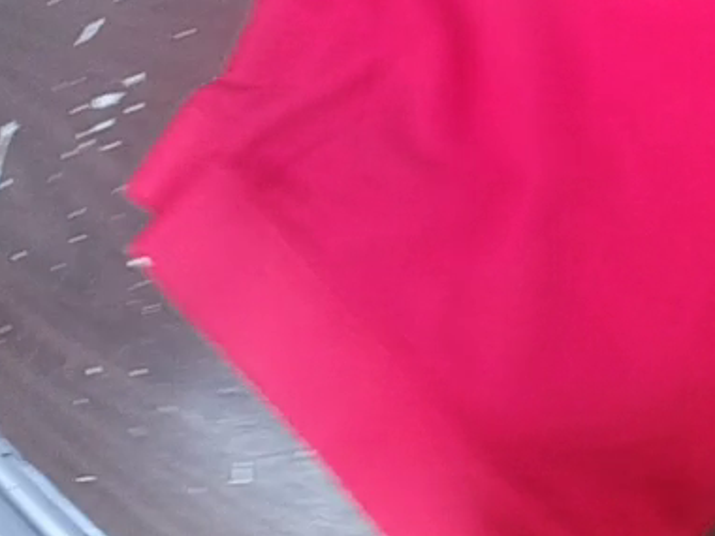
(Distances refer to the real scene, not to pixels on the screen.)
The estimated distance from the spot at pixel 467,166 to the spot at pixel 128,446 is 13.7 cm.
Along the camera's viewing axis, the spot at pixel 281,322 is 17.5 cm out.
The vector from the spot at pixel 305,207 to the spot at pixel 322,493 has a length of 8.0 cm.
Measured in 3D, the distance from the spot at pixel 418,469 to the spot at pixel 584,68 is 11.1 cm.
The depth of the spot at pixel 322,493 is 16.9 cm.
